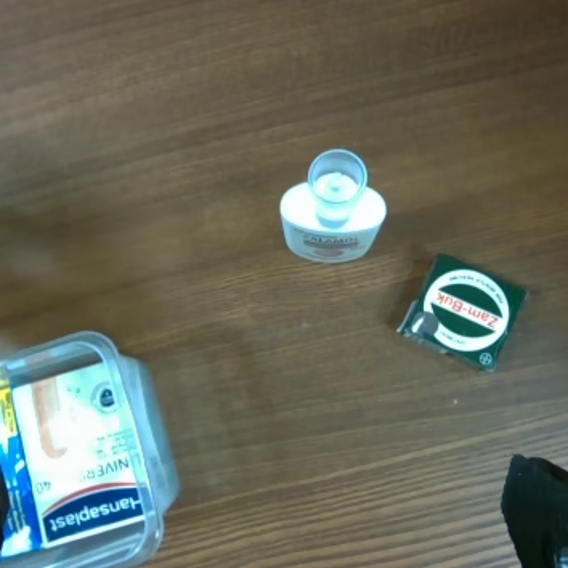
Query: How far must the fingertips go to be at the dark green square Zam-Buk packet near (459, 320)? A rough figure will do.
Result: Around 29 cm to the dark green square Zam-Buk packet near (459, 320).
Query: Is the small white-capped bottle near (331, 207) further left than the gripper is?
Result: No.
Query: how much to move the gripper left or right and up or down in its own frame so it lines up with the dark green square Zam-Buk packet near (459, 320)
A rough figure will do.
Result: Aligning the claw with the dark green square Zam-Buk packet near (459, 320) in the gripper frame takes 13 cm to the right and 10 cm down.
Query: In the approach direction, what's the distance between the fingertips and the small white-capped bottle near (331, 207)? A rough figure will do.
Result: The small white-capped bottle near (331, 207): 21 cm.
